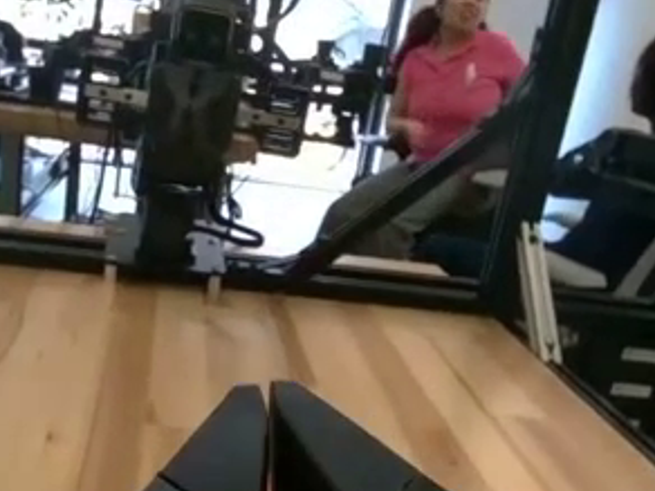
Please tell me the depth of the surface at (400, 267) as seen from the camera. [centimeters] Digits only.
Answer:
91.5
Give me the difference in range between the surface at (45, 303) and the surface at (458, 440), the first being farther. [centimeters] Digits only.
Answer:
9.3
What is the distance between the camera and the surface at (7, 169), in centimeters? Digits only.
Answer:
202.2
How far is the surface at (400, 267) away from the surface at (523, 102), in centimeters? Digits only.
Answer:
23.9
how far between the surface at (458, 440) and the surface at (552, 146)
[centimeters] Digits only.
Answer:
37.9
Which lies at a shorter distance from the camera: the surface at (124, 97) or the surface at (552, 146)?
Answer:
surface at (124, 97)
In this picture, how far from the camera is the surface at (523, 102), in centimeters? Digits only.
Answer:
78.8
